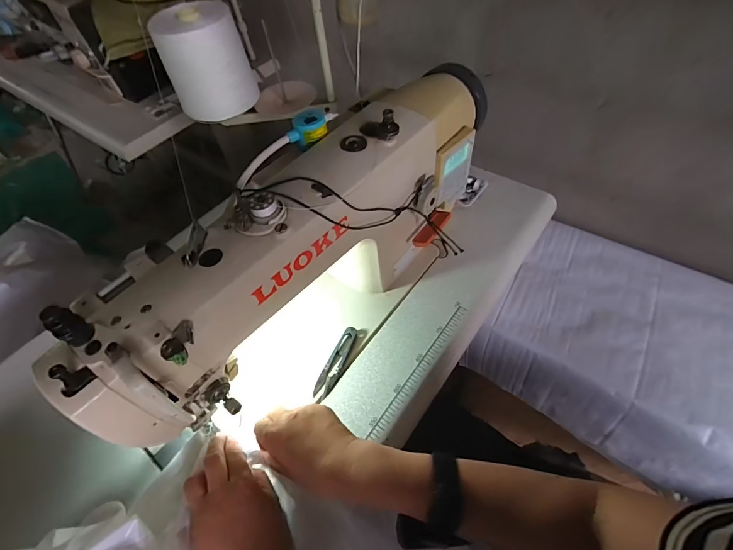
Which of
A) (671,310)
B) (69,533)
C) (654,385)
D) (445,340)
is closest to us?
(69,533)

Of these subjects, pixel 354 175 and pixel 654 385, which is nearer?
pixel 354 175

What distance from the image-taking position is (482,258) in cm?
58.6

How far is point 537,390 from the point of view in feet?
2.484

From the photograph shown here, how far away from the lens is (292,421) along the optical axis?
36.9 centimetres

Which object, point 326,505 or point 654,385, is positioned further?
point 654,385

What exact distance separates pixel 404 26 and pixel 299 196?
722 millimetres

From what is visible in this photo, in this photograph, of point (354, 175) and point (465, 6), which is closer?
point (354, 175)

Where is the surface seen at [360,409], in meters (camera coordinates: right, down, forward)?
(-0.008, 0.168, 0.447)

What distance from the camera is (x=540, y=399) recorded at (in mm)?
770

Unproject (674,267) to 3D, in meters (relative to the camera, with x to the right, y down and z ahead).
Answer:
(0.675, -0.017, 0.793)

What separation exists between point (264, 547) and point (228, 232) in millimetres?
292

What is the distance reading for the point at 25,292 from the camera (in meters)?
0.977

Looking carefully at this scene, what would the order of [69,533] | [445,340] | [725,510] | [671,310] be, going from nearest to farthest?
1. [725,510]
2. [69,533]
3. [445,340]
4. [671,310]

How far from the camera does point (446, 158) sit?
485 mm

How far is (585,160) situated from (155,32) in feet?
3.034

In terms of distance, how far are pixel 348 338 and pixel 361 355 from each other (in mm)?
30

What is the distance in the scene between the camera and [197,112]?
2.382 ft

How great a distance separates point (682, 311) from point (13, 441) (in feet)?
3.643

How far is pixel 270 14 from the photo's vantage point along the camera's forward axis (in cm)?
103.7

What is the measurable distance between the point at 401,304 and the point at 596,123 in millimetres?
639

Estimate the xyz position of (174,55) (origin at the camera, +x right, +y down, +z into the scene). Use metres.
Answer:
(-0.338, -0.386, 0.635)

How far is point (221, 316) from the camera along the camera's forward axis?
12.25 inches
